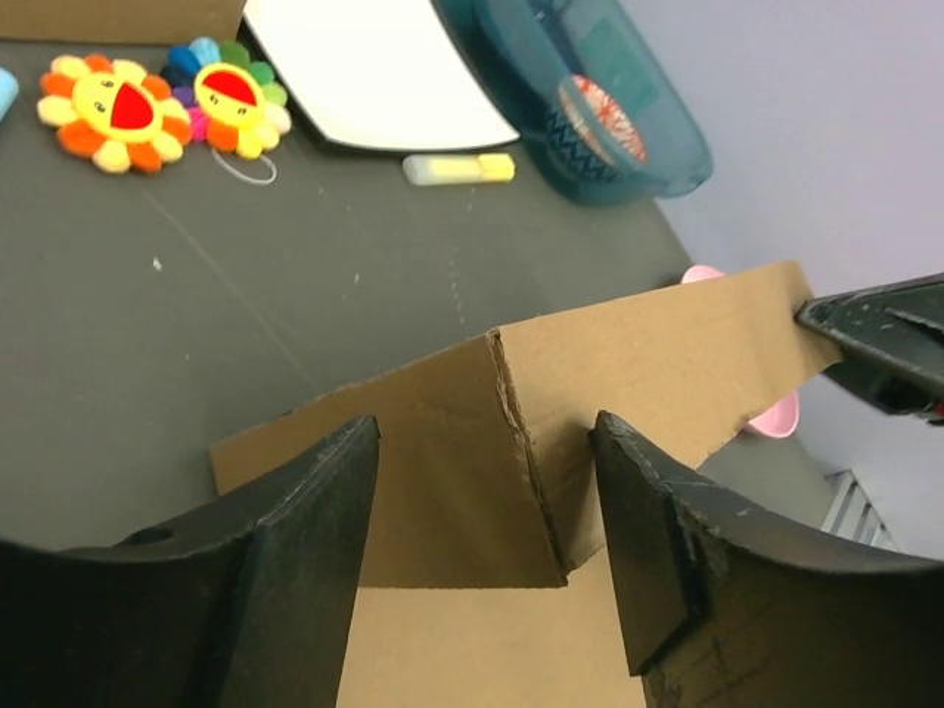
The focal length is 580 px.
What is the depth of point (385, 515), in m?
0.165
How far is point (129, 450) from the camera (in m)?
0.242
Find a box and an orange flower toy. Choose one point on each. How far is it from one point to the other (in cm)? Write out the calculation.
Box: pixel (487, 502), depth ~ 13.8 cm
Orange flower toy: pixel (115, 114), depth ~ 28.5 cm
Gap in the image plane ~ 24.1 cm
Depth gap = 28.5 - 13.8 = 14.7 cm
Distance = sqrt(gap in the image plane**2 + depth gap**2) = sqrt(24.1**2 + 14.7**2) = 28.2 cm
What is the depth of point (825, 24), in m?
0.601
